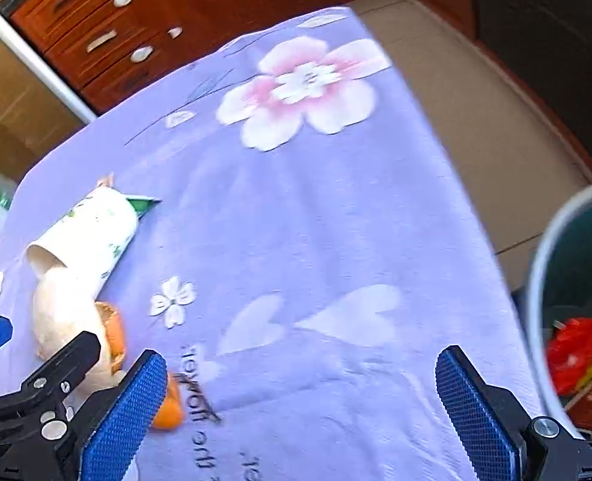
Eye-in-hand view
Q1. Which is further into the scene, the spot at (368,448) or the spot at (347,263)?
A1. The spot at (347,263).

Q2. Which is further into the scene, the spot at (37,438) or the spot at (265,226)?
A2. The spot at (265,226).

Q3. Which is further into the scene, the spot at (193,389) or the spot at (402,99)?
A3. The spot at (402,99).

